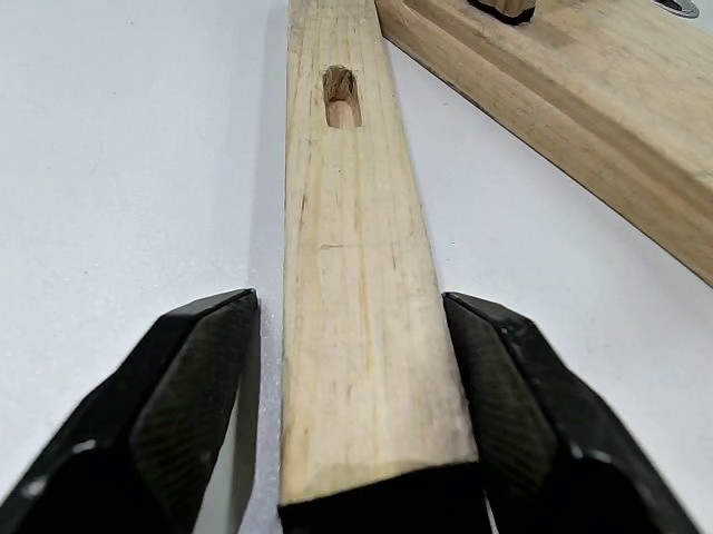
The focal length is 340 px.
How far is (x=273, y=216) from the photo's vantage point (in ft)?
0.392

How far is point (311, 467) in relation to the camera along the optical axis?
61mm

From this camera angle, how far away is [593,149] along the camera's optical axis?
12.9cm

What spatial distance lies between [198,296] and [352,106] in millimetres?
87

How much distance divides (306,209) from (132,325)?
60mm

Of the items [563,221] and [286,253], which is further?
[563,221]

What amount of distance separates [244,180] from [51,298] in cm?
6.9

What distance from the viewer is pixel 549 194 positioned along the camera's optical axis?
134mm

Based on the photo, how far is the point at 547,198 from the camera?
13.2cm

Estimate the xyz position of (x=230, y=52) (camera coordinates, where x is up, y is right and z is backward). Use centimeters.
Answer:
(10.8, -5.9, -15.8)

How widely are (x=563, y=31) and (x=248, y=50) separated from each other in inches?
5.79

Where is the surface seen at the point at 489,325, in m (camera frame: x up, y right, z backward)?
(-0.008, 0.027, -0.068)

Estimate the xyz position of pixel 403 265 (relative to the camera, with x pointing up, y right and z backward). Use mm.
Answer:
(5, 12, -85)

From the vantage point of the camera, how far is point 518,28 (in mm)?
150

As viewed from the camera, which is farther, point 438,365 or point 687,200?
point 687,200

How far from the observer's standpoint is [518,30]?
0.147 meters

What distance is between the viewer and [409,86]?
15.6 cm

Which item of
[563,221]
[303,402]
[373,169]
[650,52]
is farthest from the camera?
[650,52]

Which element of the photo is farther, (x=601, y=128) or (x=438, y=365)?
(x=601, y=128)

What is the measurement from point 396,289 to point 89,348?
0.280 feet

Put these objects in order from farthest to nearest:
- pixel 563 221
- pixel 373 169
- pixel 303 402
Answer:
pixel 563 221 → pixel 373 169 → pixel 303 402

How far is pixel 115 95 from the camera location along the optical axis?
13.7 centimetres

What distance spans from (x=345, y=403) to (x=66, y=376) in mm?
78
